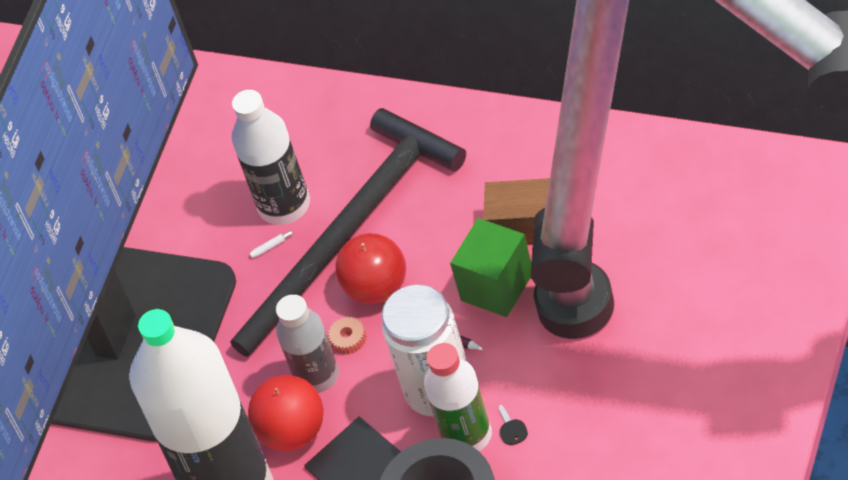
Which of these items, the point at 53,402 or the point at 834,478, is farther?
the point at 834,478

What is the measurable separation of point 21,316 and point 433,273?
47.1cm

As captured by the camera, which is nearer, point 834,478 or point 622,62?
point 622,62

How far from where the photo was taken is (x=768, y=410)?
2.820m

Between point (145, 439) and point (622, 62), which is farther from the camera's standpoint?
point (622, 62)

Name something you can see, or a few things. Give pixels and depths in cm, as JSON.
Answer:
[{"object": "gear", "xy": [345, 329], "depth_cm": 295.1}]

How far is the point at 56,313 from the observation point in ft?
9.162

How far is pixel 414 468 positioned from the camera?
9.202ft

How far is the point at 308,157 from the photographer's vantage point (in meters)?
3.099

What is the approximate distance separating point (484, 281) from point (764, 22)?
56.1cm

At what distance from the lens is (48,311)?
2.774 metres

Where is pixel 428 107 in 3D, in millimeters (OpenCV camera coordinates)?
(5, -143, 3110)

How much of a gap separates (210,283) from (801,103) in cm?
72.0

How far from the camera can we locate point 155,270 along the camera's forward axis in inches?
119.47

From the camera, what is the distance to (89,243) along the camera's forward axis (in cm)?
284.4

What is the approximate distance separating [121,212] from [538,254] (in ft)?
1.406

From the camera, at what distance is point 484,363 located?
9.542 ft

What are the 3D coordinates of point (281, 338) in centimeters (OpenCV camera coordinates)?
(-14.1, 9.7, 285.8)
